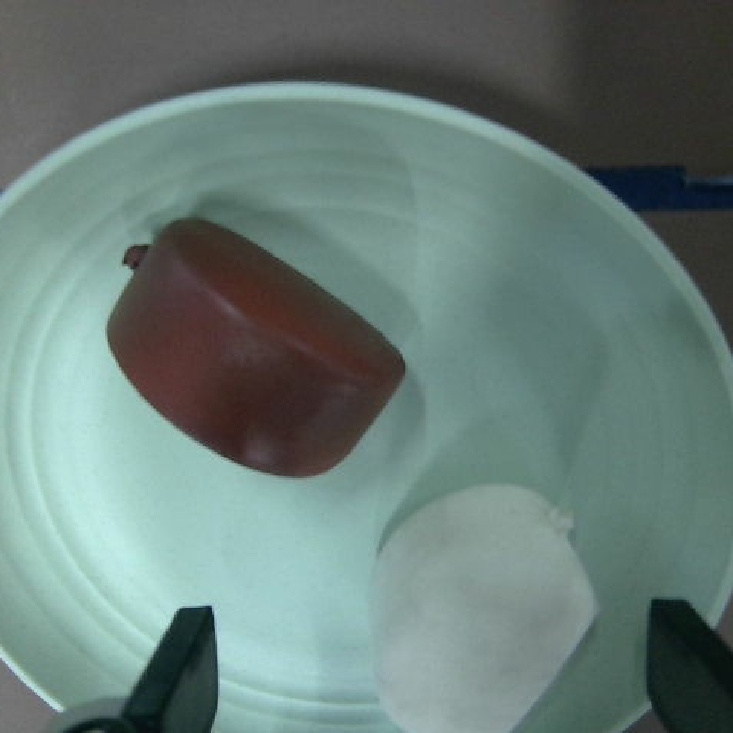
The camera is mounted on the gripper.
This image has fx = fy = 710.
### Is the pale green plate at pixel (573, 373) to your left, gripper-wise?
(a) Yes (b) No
b

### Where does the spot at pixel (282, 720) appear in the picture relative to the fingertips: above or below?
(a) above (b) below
b

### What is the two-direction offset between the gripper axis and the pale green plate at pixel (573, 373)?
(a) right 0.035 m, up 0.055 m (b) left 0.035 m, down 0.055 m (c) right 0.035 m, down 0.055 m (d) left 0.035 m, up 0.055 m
a

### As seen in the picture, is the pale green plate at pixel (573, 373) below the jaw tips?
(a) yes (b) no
b

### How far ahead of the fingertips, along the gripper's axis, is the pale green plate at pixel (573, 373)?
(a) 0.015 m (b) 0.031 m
a

